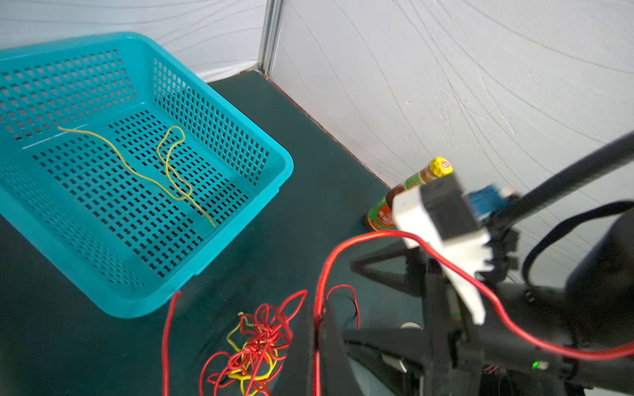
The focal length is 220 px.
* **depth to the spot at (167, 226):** 33.0 centimeters
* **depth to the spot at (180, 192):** 36.0 centimeters
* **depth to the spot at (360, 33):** 47.0 centimeters
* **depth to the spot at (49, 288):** 25.3 centimeters
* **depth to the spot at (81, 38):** 31.8 centimeters
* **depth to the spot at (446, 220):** 13.4 centimeters
